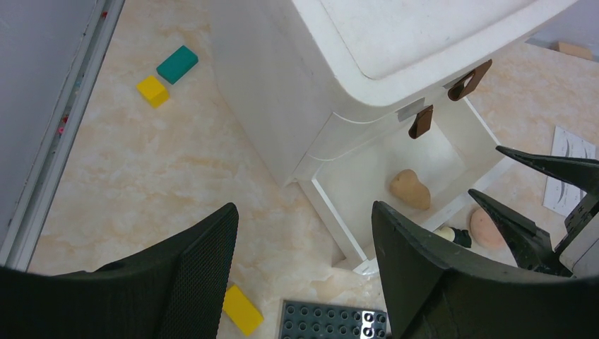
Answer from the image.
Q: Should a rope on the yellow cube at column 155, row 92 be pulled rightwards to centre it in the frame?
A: yes
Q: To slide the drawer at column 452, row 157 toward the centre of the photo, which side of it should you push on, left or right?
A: right
